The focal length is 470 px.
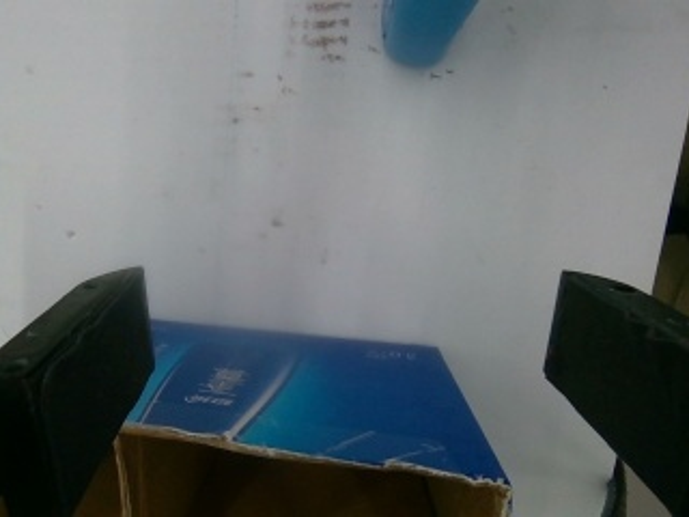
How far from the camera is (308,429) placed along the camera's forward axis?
0.192m

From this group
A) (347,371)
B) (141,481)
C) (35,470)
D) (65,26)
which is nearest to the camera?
(35,470)

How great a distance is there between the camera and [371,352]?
307 millimetres

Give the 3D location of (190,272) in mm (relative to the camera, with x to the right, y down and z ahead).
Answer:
(-112, 10, 329)

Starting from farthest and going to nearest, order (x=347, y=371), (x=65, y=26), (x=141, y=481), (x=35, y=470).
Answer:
(x=65, y=26) → (x=347, y=371) → (x=141, y=481) → (x=35, y=470)

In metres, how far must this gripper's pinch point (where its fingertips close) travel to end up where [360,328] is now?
0.223

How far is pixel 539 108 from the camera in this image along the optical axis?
0.317 meters

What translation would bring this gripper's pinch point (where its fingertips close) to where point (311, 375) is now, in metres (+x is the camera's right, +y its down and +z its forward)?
(-0.018, 0.056, 0.138)

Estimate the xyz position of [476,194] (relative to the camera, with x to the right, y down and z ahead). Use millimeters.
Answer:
(88, -43, 323)

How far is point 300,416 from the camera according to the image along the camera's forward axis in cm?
20.2

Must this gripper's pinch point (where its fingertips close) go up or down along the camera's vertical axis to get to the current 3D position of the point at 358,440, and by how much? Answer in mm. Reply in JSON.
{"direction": "down", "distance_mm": 66}

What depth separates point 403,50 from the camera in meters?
0.298

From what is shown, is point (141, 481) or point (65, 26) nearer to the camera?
point (141, 481)

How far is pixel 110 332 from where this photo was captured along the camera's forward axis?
0.253 ft

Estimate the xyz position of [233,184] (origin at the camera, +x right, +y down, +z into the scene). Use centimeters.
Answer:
(-7.8, -5.2, 32.2)

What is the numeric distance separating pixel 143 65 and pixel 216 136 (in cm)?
7.2

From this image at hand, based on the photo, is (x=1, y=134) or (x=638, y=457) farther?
(x=1, y=134)

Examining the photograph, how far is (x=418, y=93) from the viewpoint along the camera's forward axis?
12.40 inches

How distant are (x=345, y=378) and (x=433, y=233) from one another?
12.3 centimetres

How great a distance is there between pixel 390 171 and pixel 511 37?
4.47 inches

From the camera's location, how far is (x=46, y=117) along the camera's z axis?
1.043ft

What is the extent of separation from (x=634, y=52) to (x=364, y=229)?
0.665 ft

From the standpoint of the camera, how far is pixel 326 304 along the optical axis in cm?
33.1

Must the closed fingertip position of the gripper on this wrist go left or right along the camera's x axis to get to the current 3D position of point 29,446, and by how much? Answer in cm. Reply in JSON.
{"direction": "left", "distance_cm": 4.2}

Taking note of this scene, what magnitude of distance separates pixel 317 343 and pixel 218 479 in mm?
113

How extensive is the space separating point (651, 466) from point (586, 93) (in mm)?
299

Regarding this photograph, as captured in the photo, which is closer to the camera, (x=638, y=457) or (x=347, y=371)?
(x=638, y=457)
